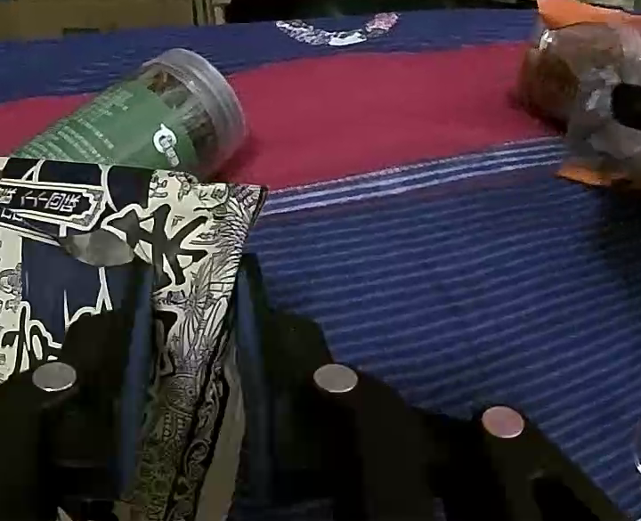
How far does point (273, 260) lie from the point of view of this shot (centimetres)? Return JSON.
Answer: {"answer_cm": 22.3}
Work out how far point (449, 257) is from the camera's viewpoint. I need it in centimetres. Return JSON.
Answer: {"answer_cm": 22.9}
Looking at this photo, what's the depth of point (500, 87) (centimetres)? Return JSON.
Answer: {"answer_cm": 29.5}
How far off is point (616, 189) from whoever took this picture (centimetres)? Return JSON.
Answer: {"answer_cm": 25.8}
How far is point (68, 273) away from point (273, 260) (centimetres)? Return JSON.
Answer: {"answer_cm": 11.6}
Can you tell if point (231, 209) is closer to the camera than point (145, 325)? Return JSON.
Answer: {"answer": false}
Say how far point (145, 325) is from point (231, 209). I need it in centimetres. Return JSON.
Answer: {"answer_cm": 3.5}
